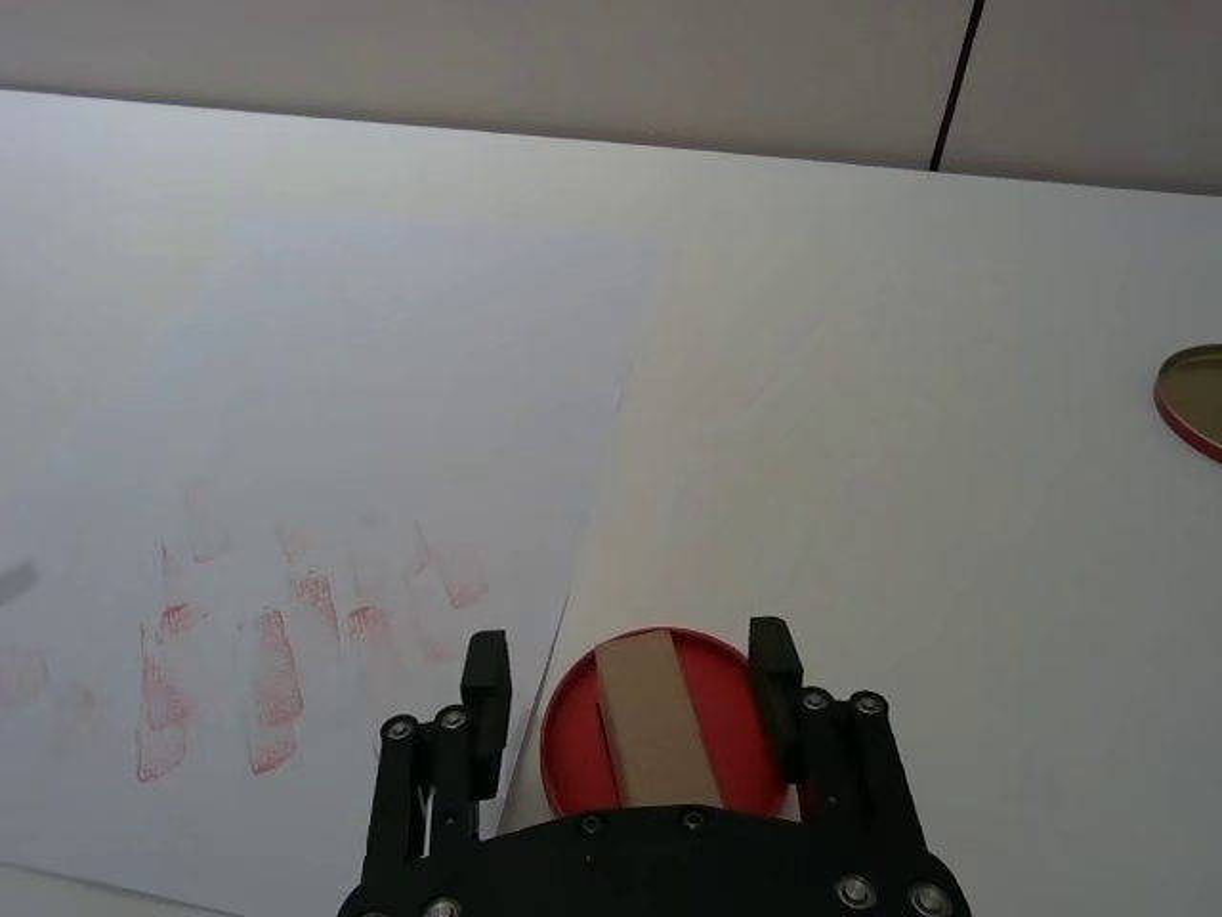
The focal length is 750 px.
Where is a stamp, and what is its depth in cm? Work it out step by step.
Pixel: (657, 725)
Endpoints: (605, 735), (696, 714)
Size in the image = √((696 - 605)² + (735 - 714)²) = 93 px
Real size ≈ 1.9 cm
Distance = focal length · real size / size in the image = 750 · 1.9 / 93 = 15.3 cm
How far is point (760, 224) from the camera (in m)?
0.379
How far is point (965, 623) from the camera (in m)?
0.231
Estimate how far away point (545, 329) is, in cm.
33.2
